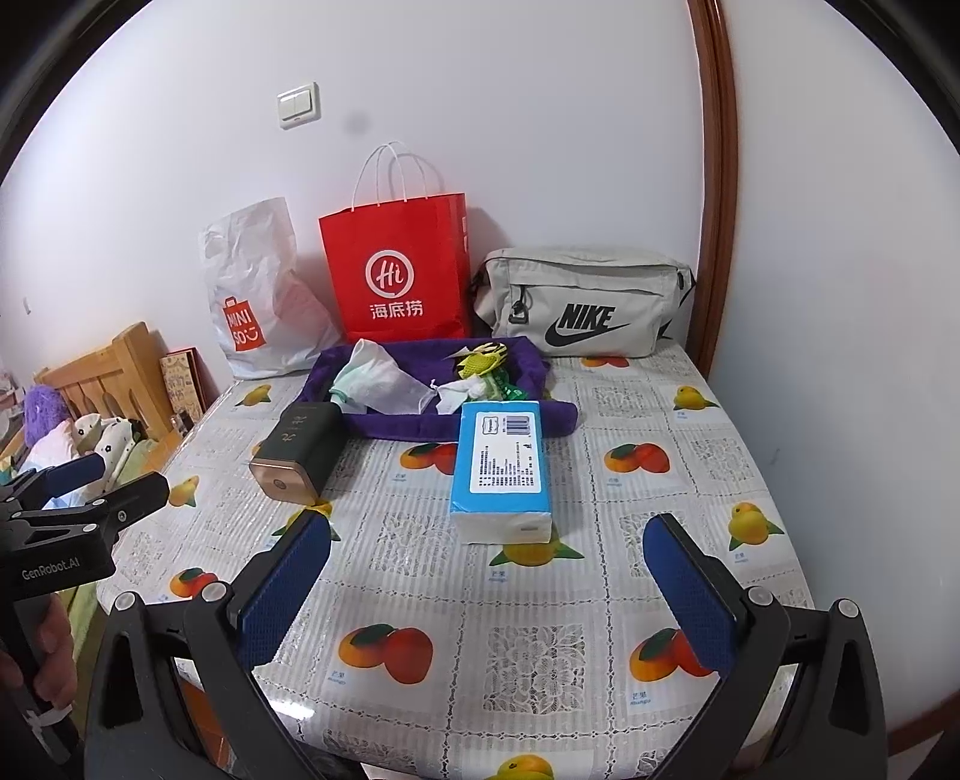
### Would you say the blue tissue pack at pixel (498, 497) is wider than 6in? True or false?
False

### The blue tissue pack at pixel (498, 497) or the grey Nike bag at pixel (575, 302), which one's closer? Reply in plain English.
Comparing the grey Nike bag at pixel (575, 302) and the blue tissue pack at pixel (498, 497), the smaller distance from the camera belongs to the blue tissue pack.

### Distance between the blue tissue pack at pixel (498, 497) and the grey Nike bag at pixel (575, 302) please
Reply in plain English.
The estimated distance from the grey Nike bag at pixel (575, 302) to the blue tissue pack at pixel (498, 497) is 14.7in.

